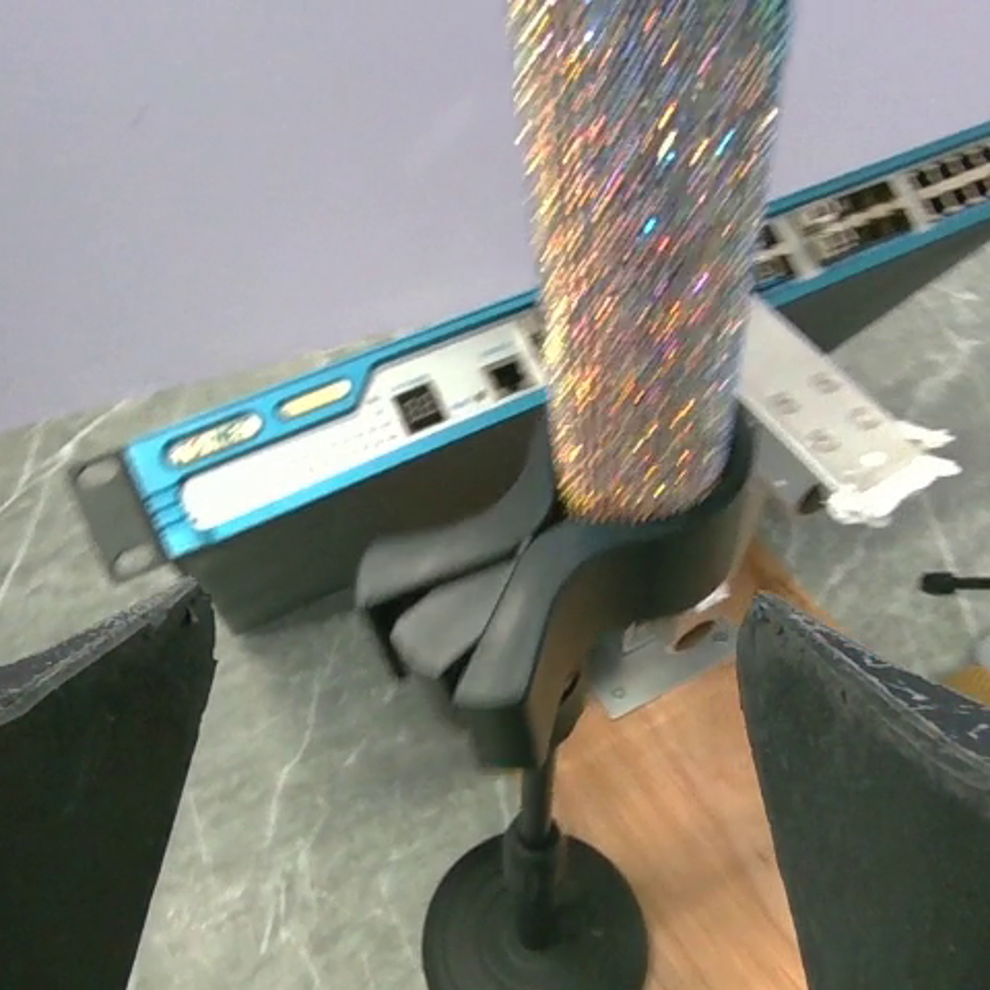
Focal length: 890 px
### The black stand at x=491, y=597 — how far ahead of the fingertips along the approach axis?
2.5 cm

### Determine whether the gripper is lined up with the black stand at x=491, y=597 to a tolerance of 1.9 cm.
no

